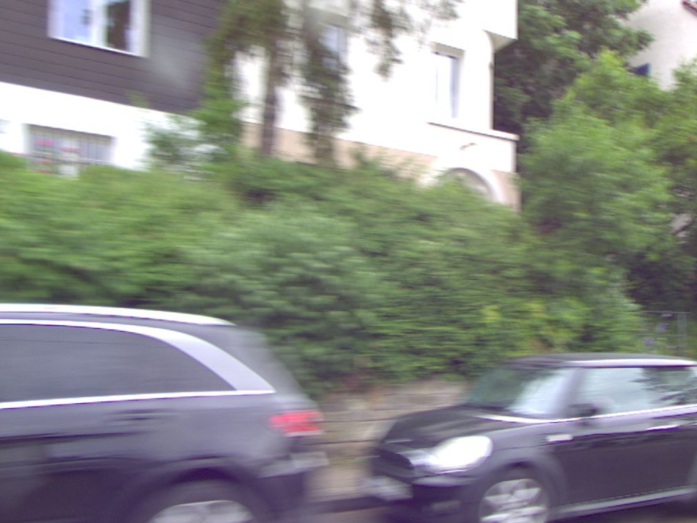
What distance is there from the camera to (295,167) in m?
11.0

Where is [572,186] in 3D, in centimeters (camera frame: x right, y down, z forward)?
(316, -100, 1018)

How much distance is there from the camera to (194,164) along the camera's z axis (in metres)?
10.9

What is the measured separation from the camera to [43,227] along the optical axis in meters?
7.18

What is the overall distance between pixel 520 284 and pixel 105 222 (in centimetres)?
587

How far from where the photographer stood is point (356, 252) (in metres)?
9.63

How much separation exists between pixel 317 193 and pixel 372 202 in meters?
0.80

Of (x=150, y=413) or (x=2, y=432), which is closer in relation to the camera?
(x=2, y=432)

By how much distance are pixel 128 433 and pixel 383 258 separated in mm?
6224

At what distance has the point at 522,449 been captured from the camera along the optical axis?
5.22 metres

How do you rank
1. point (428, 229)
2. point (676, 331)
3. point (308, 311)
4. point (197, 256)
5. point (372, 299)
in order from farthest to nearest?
point (676, 331), point (428, 229), point (372, 299), point (308, 311), point (197, 256)

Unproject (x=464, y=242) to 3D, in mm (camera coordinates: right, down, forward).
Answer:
(1583, -240, 9876)

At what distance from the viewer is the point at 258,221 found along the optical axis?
9.36 meters

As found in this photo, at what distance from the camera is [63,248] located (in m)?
6.87

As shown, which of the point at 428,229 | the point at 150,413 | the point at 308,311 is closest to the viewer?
the point at 150,413

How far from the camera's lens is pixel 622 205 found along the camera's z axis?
997cm

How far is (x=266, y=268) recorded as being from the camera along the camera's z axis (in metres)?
8.07

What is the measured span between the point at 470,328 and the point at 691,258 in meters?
8.93

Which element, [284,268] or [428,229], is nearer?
[284,268]

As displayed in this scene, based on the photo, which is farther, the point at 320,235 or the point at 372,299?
the point at 372,299

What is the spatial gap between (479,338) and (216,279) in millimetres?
3834

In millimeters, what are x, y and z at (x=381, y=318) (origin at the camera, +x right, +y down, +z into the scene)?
(416, 696, 9040)

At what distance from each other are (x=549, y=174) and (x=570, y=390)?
624cm
